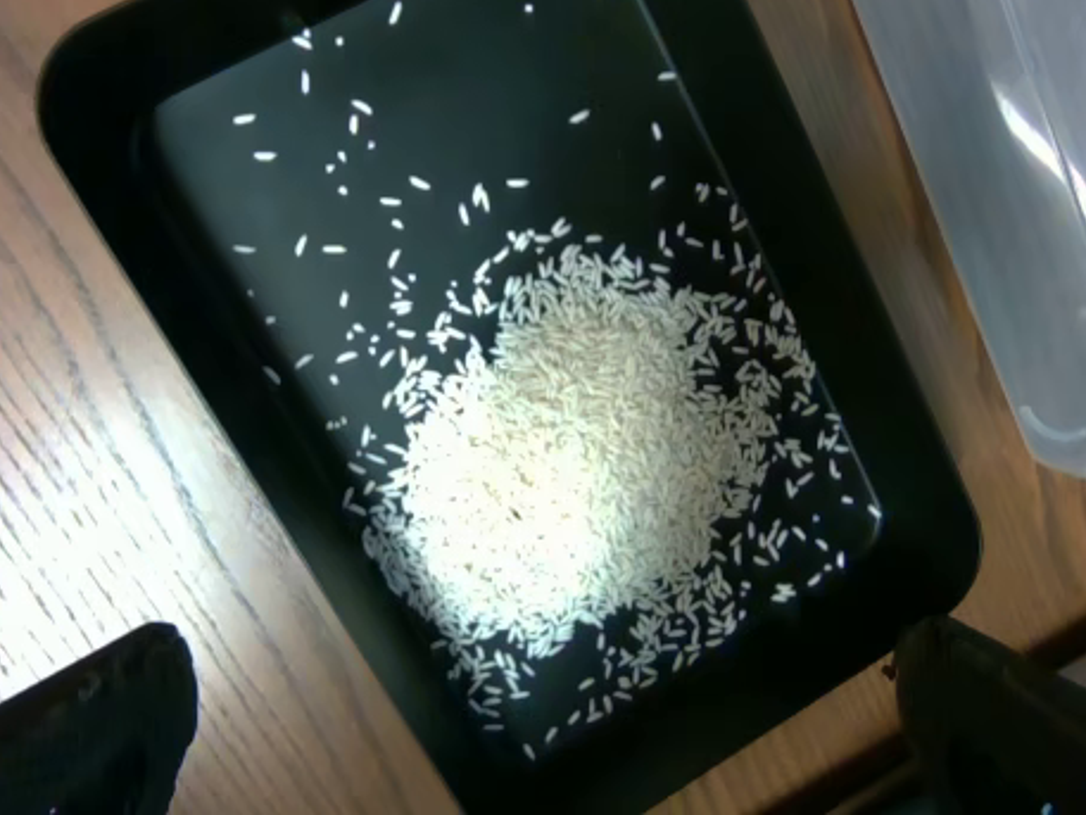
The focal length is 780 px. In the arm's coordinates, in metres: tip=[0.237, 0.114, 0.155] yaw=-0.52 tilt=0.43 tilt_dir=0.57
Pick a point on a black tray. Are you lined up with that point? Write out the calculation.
Black tray: pixel (136, 58)
Going straight down, the gripper lands at: (436, 453)
Gap right in the picture ≈ -0.083 m
Gap up in the picture ≈ 0.113 m
Picture right, in the arm's axes = (cos(yaw), sin(yaw)) = (cos(-0.52), sin(-0.52)) = (0.868, -0.497)
Picture up, in the arm's axes = (-sin(yaw), cos(yaw)) = (0.497, 0.868)
Move = gap right × picture right + gap up × picture up = -0.083 × (0.868, -0.497) + 0.113 × (0.497, 0.868) = (-0.016, 0.139) m
New position = tip + move = (0.237, 0.114) + (-0.016, 0.139) = (0.221, 0.253) m
Distance to move = √((-0.016)² + 0.139²) = 0.140 m
Lined up (within 0.02 m)? 0.140 ≥ 0.02, so no
